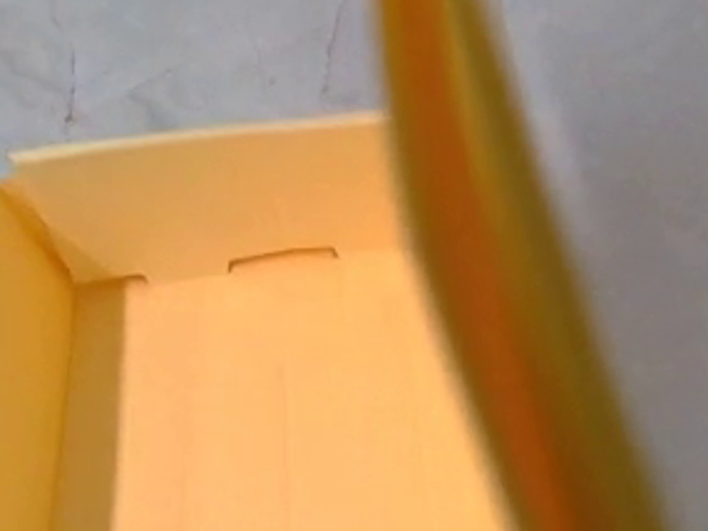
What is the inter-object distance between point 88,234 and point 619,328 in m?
0.126

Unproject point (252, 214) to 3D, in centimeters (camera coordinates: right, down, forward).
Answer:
(-2.2, -1.1, 22.8)

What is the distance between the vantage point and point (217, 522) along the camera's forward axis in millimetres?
214

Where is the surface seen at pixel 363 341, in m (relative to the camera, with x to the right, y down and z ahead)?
(0.003, 0.018, 0.235)

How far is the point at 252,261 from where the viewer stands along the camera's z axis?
0.243 meters

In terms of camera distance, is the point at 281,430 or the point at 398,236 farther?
the point at 398,236

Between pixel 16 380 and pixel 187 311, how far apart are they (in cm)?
4.5

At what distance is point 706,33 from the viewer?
28.6 centimetres

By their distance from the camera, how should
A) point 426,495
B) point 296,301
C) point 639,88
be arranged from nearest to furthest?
point 426,495
point 296,301
point 639,88

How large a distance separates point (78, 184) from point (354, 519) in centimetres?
9.2

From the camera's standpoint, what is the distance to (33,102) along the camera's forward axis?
27.4 centimetres

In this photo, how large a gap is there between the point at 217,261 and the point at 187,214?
0.058ft

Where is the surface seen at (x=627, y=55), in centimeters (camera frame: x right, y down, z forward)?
(8.0, -6.2, 28.2)

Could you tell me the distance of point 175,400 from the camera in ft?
0.750

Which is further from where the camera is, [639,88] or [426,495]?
[639,88]

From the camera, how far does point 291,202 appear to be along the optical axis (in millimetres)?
227

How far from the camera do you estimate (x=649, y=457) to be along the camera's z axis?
0.219m

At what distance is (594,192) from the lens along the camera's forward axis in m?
0.257

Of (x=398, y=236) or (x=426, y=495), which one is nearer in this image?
(x=426, y=495)

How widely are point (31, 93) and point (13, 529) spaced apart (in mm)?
126

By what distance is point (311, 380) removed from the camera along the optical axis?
23.0 centimetres

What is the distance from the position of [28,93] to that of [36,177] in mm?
72

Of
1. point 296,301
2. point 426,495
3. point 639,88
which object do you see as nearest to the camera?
point 426,495
